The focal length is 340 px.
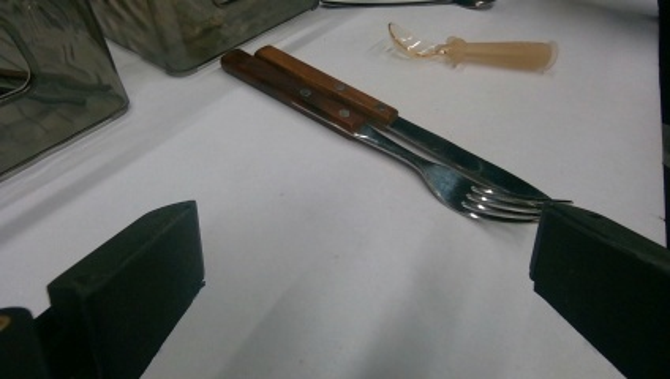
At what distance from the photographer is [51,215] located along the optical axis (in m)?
0.141

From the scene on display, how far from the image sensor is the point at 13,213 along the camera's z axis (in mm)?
139

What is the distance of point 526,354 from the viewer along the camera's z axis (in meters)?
0.126

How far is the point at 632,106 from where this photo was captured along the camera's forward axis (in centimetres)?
24.2

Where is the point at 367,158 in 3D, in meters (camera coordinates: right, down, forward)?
(0.017, -0.016, 0.181)

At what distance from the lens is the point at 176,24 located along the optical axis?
187 millimetres

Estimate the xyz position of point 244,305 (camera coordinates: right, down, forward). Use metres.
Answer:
(-0.034, 0.043, 0.127)

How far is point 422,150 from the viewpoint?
184 mm

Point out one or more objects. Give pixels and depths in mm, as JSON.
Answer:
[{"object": "knife", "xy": [441, 155], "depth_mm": 180}, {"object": "fork", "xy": [474, 193], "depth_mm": 168}]

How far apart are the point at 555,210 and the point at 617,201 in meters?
0.147

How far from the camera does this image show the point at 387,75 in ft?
0.764

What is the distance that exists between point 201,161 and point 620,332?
0.163 m

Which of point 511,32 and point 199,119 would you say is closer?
point 199,119

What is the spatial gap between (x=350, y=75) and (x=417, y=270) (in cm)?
14.1

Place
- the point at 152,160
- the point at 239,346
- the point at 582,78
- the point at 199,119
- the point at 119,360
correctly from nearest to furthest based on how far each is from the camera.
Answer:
the point at 119,360 < the point at 239,346 < the point at 152,160 < the point at 199,119 < the point at 582,78

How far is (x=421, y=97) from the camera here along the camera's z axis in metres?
0.221

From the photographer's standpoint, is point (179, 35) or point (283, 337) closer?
point (283, 337)

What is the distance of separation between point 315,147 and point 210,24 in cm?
10.2
